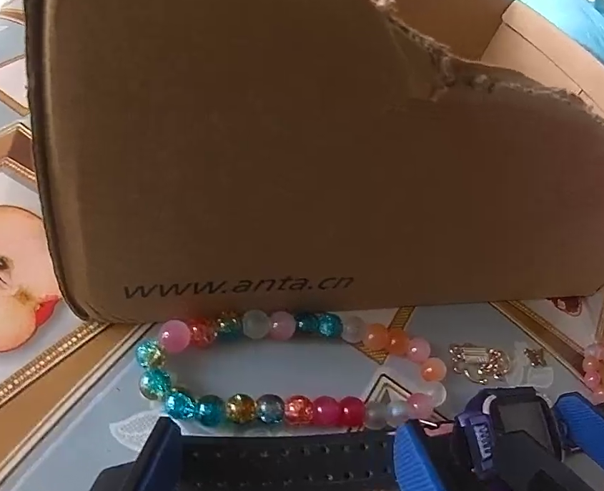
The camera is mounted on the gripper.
I want to know how far the surface at [124, 283] is from the surface at [106, 37].
Answer: 75 mm
I want to know how far the surface at [305, 343] is from the surface at [284, 280].
Answer: 30 mm
I want to know how far the surface at [396, 39] is from the surface at [125, 122].
Answer: 54 mm
